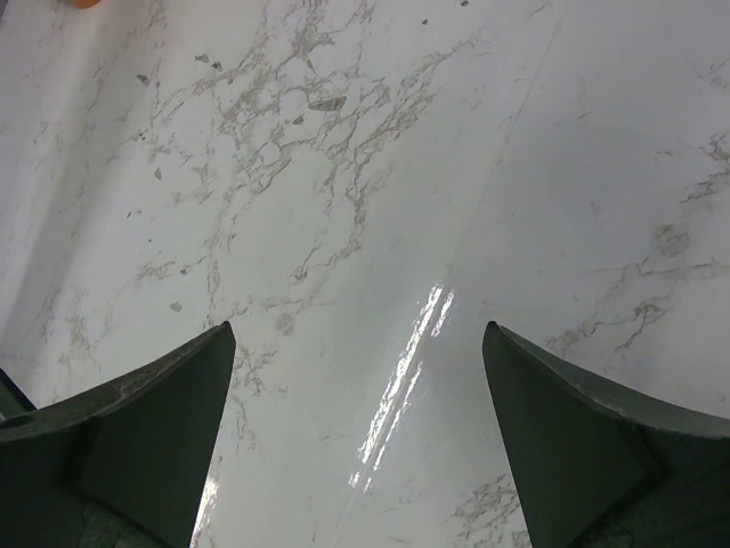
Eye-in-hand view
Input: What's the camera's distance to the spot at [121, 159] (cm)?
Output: Roughly 36 cm
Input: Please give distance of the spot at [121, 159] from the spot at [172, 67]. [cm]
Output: Roughly 8 cm
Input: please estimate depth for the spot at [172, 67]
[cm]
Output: Roughly 34 cm
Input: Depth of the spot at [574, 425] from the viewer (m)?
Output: Roughly 0.09 m
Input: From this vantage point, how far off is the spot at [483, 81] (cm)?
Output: Roughly 23 cm
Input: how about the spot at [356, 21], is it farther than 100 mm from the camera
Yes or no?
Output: Yes
